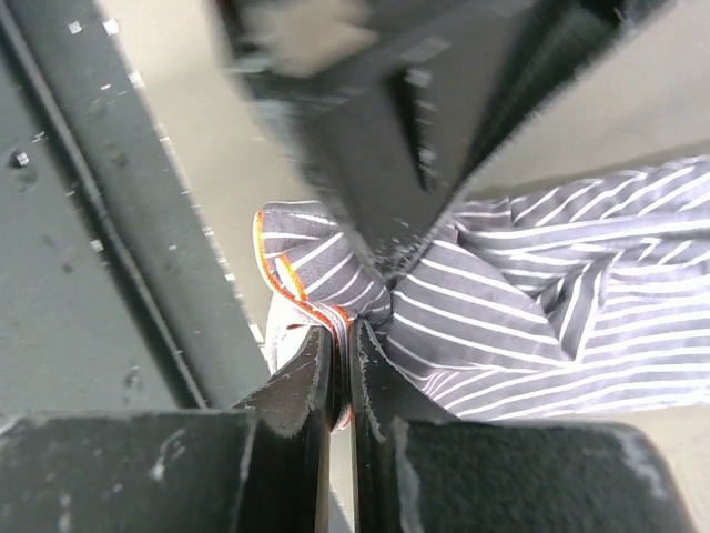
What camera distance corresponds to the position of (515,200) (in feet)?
0.551

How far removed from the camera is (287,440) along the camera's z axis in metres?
0.041

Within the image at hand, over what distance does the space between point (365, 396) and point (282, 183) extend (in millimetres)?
105

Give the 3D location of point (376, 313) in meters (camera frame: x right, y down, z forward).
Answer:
(0.007, 0.013, 0.135)

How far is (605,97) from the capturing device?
17.0cm

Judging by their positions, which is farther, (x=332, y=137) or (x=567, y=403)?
(x=567, y=403)

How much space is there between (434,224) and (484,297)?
3.5cm

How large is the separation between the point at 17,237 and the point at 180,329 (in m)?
0.068

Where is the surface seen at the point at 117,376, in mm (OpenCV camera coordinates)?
(-94, 42, 171)

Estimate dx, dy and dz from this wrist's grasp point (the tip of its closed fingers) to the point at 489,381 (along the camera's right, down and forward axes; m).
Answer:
(0.050, 0.018, 0.000)

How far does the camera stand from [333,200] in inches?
3.38

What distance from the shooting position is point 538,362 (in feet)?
0.473

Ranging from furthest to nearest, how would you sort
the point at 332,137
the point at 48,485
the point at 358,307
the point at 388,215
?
the point at 358,307
the point at 388,215
the point at 332,137
the point at 48,485

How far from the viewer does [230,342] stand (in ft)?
0.586

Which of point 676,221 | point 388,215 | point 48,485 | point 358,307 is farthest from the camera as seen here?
point 676,221

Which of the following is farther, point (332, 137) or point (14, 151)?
point (14, 151)

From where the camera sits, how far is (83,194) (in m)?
0.165

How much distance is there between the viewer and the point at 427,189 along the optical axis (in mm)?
105

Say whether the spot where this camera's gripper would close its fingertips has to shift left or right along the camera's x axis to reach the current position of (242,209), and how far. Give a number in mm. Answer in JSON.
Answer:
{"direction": "left", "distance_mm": 40}

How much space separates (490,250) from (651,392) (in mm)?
85

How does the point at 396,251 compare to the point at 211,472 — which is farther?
the point at 396,251

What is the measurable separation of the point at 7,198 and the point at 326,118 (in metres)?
0.150

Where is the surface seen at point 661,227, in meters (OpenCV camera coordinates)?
(0.111, -0.016, 0.156)

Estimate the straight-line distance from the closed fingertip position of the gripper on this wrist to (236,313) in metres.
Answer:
0.052

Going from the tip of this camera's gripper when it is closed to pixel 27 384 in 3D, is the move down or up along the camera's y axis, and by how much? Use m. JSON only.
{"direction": "down", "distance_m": 0.024}

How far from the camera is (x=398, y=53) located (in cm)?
6.1
